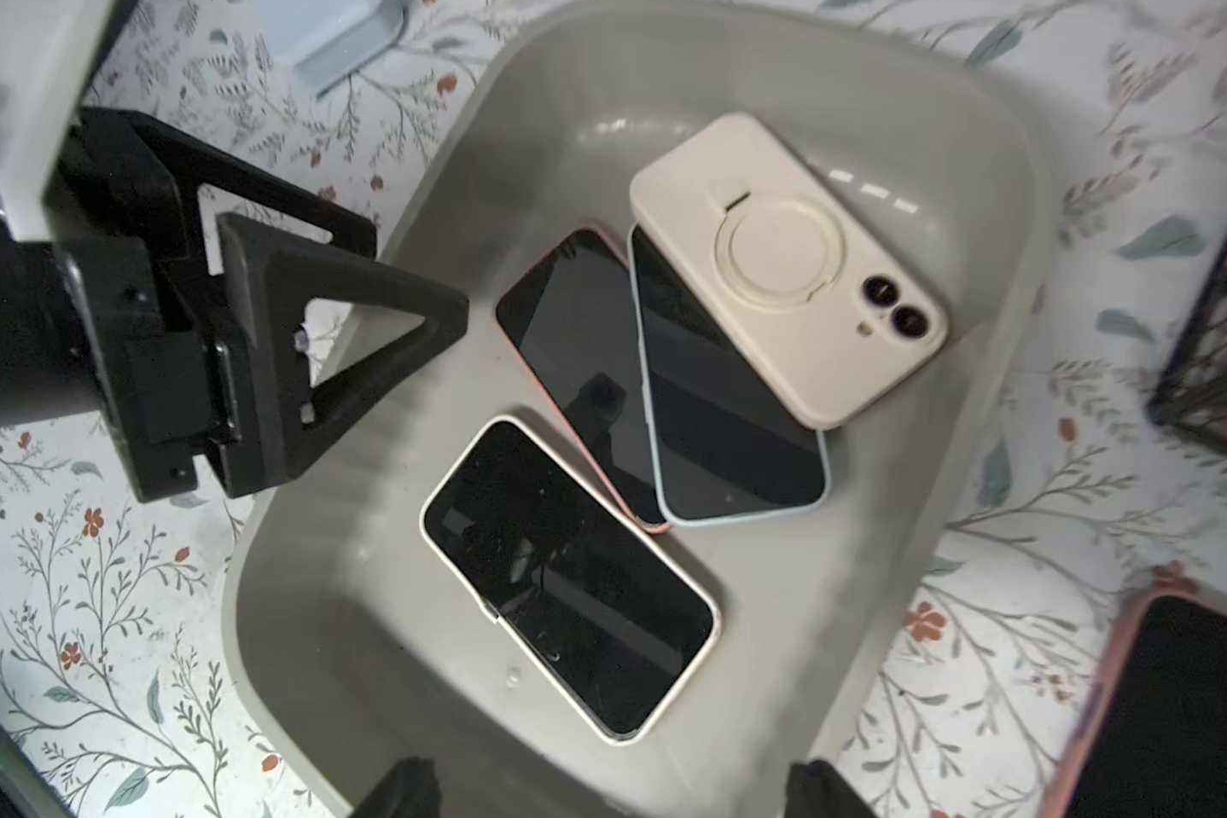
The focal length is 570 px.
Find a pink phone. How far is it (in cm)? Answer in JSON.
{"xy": [1208, 794], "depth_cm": 20.0}
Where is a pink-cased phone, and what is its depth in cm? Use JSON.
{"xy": [1174, 588], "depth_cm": 22.0}
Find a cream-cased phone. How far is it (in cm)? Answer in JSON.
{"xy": [833, 321], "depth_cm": 24.9}
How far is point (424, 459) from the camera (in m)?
0.316
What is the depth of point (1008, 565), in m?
0.237
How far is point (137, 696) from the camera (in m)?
0.339
